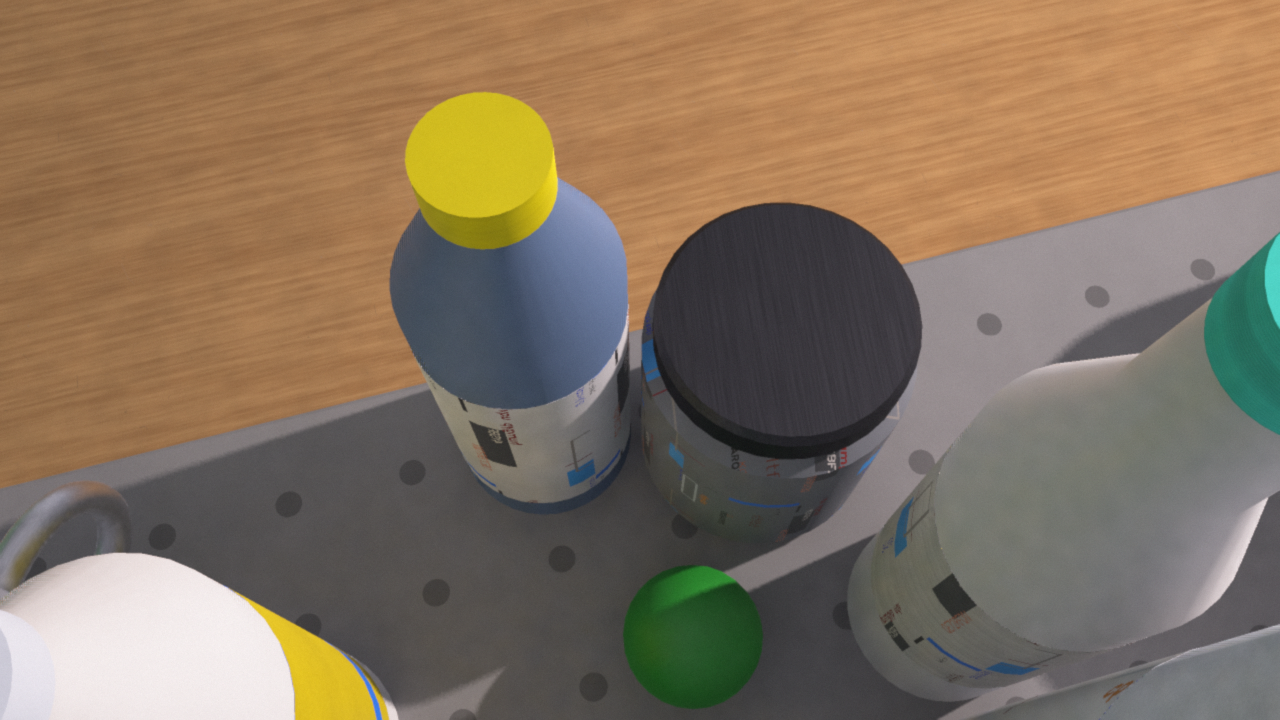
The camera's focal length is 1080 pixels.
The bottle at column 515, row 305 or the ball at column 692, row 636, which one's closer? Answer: bottle
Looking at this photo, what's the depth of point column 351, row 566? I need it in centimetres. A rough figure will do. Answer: 36
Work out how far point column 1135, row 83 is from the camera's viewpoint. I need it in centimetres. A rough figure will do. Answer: 138
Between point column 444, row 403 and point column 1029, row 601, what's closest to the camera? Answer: point column 1029, row 601
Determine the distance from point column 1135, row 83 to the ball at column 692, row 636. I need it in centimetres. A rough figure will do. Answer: 131
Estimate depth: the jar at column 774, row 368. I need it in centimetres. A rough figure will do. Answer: 28
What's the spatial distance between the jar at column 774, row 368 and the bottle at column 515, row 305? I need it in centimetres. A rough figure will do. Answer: 7
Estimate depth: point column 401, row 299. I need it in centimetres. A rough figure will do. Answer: 26
